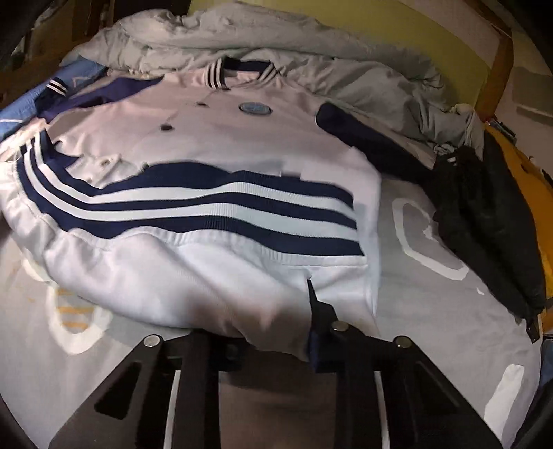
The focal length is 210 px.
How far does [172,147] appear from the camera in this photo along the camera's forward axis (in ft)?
0.706

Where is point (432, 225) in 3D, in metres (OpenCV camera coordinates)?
(0.209, -0.006, 0.227)

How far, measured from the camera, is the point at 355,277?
0.118 meters

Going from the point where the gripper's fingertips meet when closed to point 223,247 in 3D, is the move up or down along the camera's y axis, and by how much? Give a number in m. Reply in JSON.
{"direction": "up", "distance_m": 0.028}

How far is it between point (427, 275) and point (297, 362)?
0.514 feet

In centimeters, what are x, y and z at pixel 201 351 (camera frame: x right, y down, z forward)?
(-2.6, 4.3, 6.3)

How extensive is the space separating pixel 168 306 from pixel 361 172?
20.5 centimetres

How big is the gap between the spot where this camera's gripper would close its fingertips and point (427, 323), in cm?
13.8

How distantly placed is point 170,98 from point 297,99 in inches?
10.79

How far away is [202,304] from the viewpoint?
0.084 m

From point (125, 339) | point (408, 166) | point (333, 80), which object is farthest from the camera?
point (333, 80)

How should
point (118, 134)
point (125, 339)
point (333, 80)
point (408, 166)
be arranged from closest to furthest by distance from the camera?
point (125, 339), point (118, 134), point (408, 166), point (333, 80)

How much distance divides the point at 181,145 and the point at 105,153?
111 millimetres

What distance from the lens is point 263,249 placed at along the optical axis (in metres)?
0.112

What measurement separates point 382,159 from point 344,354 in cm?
30.9

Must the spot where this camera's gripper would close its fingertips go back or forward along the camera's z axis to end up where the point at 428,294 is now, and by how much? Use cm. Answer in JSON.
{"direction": "forward", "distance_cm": 2.7}

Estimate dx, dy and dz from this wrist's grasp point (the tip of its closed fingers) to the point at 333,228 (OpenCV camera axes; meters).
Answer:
(0.035, -0.038, 0.001)

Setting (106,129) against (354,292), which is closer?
(354,292)

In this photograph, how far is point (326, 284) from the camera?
0.114m

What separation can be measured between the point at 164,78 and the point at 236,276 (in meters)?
0.606

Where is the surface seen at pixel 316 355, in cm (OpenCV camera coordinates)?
(1.5, 4.6, 6.7)

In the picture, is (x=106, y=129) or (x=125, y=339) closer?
(x=125, y=339)

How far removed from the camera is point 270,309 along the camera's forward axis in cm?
8.8

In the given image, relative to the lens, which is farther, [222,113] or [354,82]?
[354,82]

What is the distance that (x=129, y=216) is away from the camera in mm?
112

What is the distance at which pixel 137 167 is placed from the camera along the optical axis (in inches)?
7.36

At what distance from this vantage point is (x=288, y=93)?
416 millimetres
